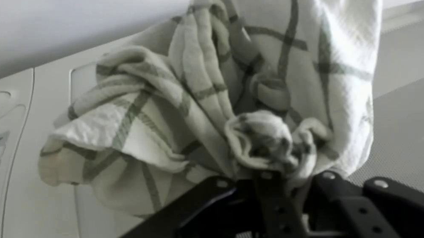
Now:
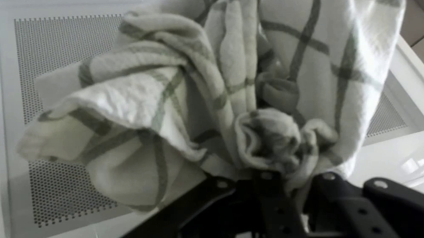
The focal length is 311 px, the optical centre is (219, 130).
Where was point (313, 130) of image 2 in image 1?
moved
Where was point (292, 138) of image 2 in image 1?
moved
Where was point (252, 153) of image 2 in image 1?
moved
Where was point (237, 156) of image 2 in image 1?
moved
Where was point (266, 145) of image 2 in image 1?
moved
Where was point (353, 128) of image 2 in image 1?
moved
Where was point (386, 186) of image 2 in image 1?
on the gripper
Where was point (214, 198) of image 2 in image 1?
on the gripper
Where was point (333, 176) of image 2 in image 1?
on the gripper
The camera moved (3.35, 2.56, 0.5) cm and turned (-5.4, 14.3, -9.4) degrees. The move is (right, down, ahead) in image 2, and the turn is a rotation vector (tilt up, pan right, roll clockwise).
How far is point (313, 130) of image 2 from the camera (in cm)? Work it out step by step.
Same point in image 1: it moved, so can't triangulate
Estimated depth ~ 13.1 cm
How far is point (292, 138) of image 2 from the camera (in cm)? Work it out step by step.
Same point in image 1: it moved, so can't triangulate
Estimated depth ~ 12.9 cm
